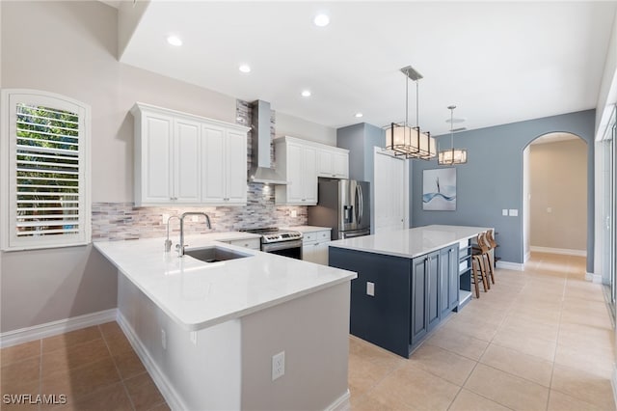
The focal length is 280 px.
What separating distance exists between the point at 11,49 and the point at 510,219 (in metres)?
7.66

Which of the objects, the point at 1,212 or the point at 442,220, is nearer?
the point at 1,212

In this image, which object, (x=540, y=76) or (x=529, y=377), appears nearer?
(x=529, y=377)

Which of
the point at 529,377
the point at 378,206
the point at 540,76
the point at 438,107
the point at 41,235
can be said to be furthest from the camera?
the point at 378,206

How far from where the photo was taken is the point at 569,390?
2.02 m

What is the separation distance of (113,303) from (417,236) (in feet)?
11.9

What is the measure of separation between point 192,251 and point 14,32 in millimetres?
2666

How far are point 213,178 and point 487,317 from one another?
3.76 m

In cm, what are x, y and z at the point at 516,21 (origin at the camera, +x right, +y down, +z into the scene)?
(181, -160, 244)

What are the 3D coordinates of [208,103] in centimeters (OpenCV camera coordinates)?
(-141, -144, 396)

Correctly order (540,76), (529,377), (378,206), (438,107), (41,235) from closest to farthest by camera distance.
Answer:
(529,377)
(41,235)
(540,76)
(438,107)
(378,206)

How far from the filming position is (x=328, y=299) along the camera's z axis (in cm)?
166

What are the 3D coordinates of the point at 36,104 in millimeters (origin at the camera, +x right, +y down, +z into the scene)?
(-2637, -975, 2709)

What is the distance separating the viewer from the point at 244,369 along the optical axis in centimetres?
126

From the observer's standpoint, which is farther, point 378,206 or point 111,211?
point 378,206

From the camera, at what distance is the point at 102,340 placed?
273 centimetres

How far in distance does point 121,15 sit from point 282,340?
378 cm

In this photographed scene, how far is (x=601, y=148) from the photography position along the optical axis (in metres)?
4.51

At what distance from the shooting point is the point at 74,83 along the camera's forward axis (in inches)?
116

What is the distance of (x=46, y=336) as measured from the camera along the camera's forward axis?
2797 millimetres

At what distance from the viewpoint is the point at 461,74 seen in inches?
135

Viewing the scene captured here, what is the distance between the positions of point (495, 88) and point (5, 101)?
5.53m

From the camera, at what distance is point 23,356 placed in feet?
8.00
